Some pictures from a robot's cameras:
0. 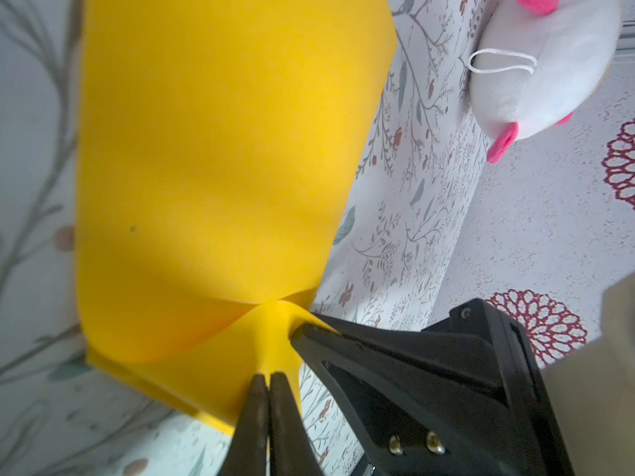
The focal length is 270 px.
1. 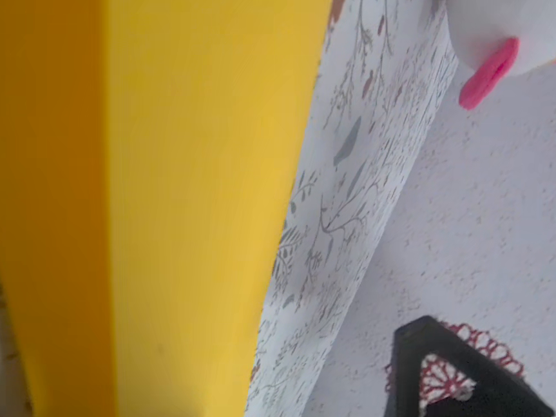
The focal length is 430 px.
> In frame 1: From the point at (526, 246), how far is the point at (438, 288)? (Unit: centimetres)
The distance from the point at (526, 246) to the point at (438, 288) is 11.6 centimetres.
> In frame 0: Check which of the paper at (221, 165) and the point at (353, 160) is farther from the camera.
Of the pair the paper at (221, 165) and the point at (353, 160), the one farther out is the point at (353, 160).
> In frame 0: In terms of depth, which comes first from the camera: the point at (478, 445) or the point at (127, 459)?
Depth-wise, of the point at (478, 445) and the point at (127, 459), the nearer is the point at (127, 459).
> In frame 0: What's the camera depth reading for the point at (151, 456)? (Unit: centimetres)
Looking through the camera, the point at (151, 456) is about 7.5 centimetres away.
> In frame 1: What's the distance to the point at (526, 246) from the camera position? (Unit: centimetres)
Measured from the camera, the point at (526, 246) is 67.3 centimetres away.
